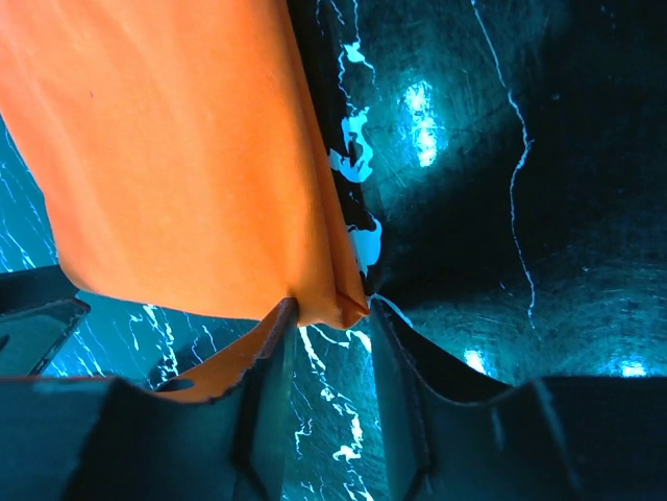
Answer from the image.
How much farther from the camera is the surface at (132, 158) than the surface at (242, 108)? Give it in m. 0.038 metres
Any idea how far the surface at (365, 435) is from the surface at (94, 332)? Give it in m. 0.261 metres
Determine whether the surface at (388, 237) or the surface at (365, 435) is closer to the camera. the surface at (388, 237)
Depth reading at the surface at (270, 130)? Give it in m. 0.121 metres
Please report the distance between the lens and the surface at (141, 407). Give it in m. 0.037 metres
